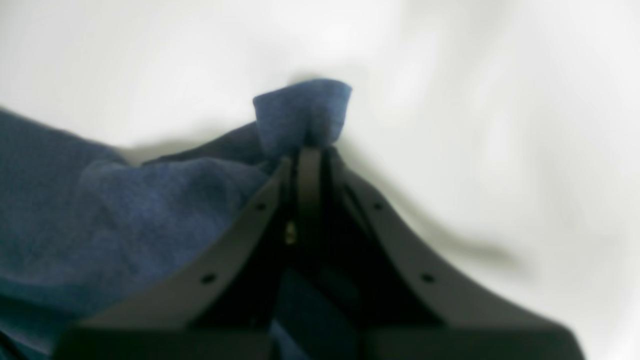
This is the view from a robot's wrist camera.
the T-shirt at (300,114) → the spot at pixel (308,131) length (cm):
0.8
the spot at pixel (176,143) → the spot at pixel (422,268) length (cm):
16.2
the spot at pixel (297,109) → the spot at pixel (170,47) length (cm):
11.2
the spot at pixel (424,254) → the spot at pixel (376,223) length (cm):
1.5
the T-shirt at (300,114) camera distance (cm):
12.3
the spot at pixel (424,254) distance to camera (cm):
6.5
